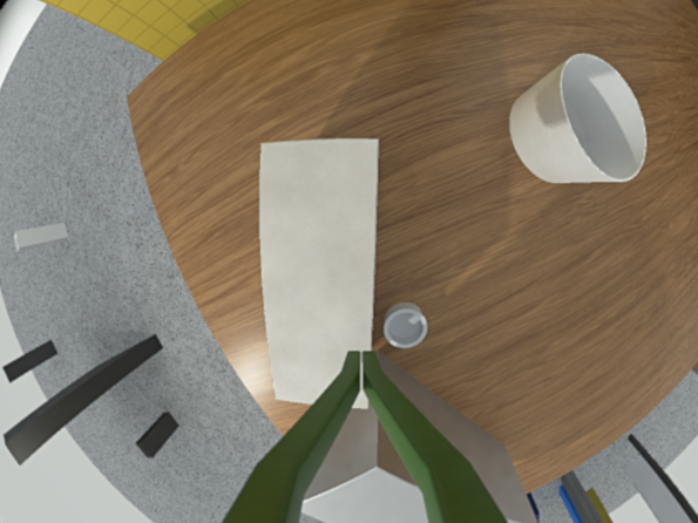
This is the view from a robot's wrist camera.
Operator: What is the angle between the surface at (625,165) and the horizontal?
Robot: Roughly 89 deg
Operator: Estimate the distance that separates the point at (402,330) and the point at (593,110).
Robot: Roughly 31.3 centimeters
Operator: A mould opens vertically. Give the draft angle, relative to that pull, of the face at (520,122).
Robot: Roughly 1 deg
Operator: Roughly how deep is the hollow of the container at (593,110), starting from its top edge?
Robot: Roughly 8.9 centimeters
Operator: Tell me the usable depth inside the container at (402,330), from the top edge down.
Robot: Roughly 1.4 centimeters
